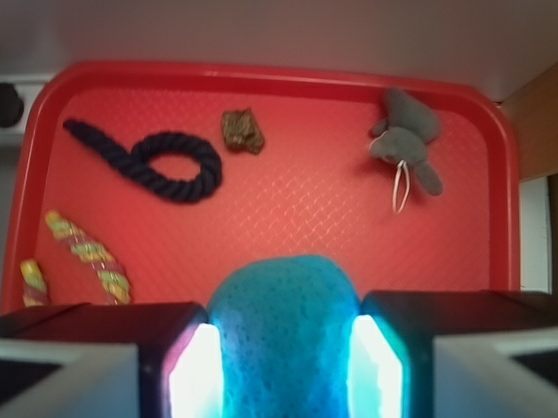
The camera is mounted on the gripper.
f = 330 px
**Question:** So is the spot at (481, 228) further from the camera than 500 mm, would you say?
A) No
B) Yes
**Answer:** A

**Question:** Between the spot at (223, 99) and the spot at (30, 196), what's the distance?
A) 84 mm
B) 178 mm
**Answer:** B

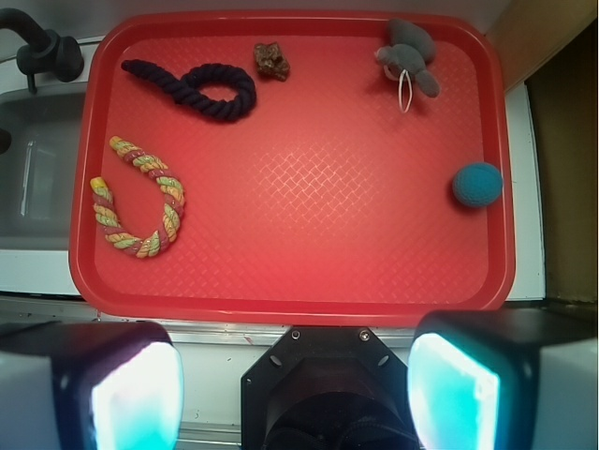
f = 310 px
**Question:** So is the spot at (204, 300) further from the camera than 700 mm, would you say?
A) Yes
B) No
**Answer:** B

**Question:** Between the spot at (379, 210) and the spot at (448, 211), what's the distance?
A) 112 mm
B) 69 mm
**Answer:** B

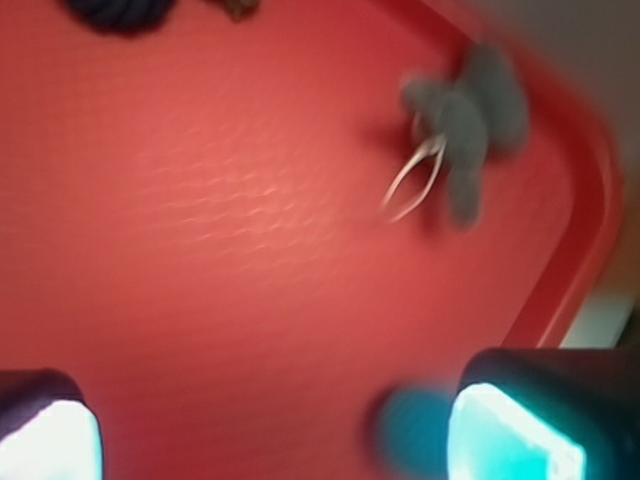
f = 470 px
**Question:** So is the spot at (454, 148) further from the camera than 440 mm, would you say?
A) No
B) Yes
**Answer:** A

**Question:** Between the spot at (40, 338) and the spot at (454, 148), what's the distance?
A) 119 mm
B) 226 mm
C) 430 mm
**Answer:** B

